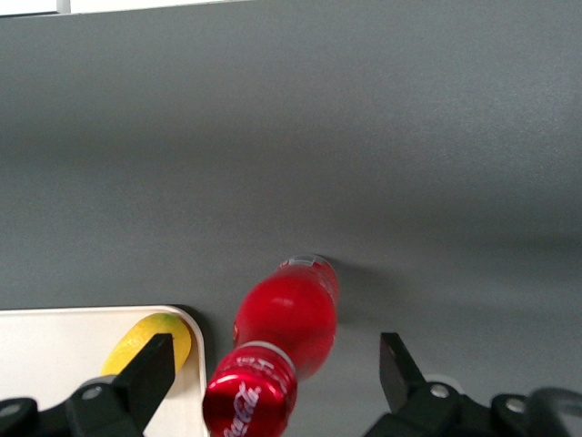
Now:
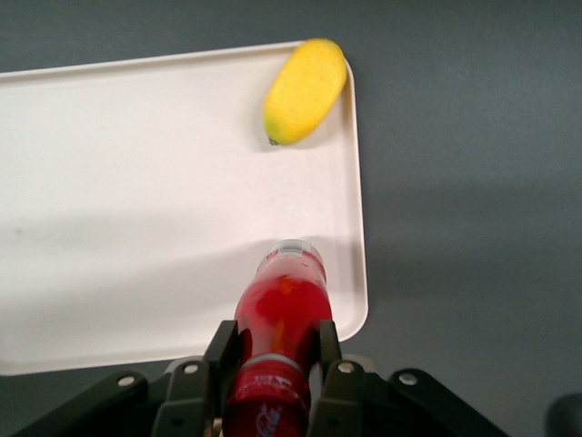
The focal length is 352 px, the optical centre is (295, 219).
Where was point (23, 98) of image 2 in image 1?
out of view
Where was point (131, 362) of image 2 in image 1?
out of view
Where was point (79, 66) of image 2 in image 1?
out of view
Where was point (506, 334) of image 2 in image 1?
out of view
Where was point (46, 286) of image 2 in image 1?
out of view
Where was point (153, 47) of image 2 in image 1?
[36, 298]
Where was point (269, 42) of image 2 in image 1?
[137, 300]
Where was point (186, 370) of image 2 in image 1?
on the gripper
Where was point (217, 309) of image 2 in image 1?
out of view
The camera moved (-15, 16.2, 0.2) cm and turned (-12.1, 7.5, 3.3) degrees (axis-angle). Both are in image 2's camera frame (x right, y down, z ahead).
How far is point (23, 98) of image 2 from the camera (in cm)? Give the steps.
In image 1: out of view, so can't triangulate
Depth by eye: about 28.9 cm
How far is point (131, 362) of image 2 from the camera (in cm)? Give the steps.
In image 1: out of view, so can't triangulate
Depth by eye: about 34.6 cm
